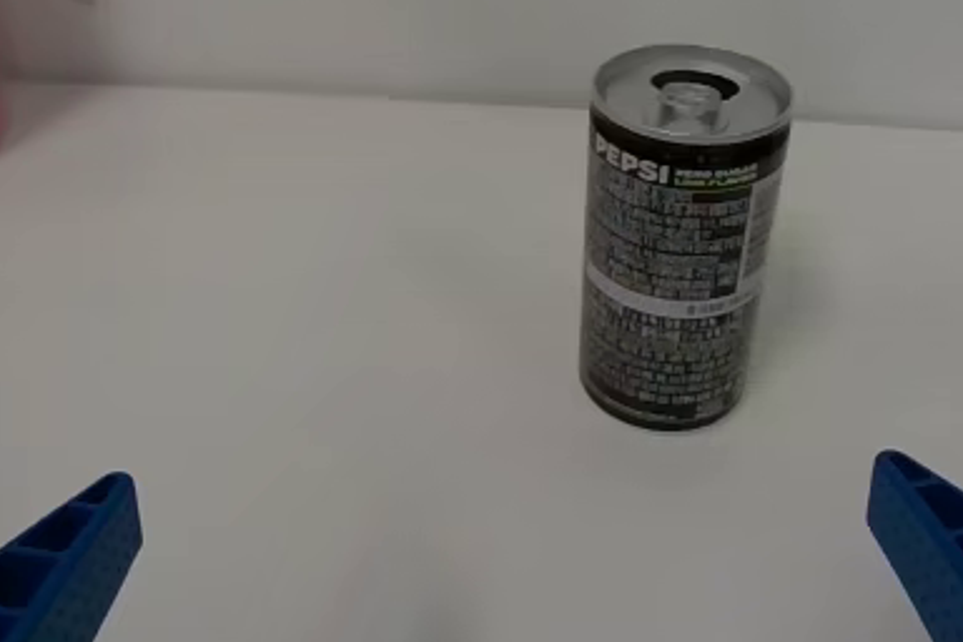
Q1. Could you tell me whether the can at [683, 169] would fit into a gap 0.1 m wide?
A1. yes

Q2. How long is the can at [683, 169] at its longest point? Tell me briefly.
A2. It measures roughly 0.111 m.

